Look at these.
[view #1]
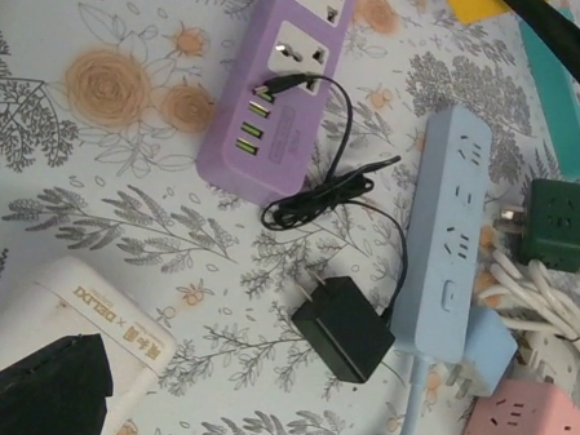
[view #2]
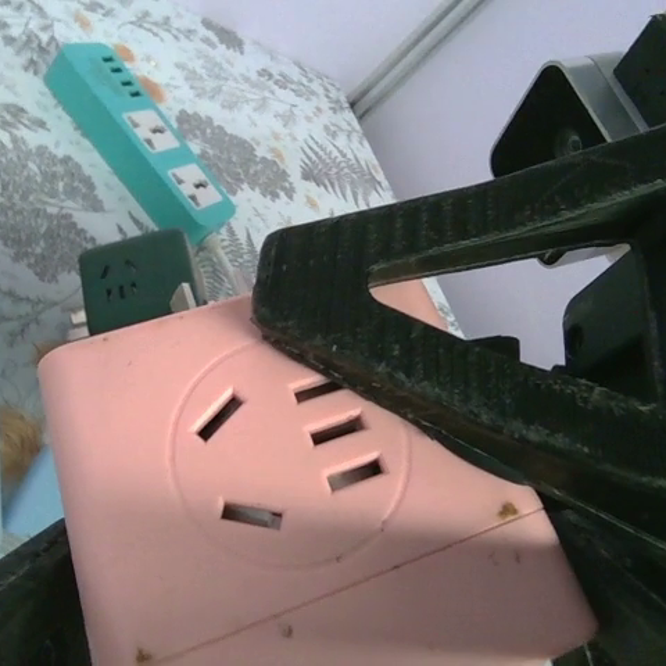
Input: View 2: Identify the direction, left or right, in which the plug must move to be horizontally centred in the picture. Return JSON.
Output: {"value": "right"}
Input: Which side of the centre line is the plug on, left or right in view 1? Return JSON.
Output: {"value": "right"}
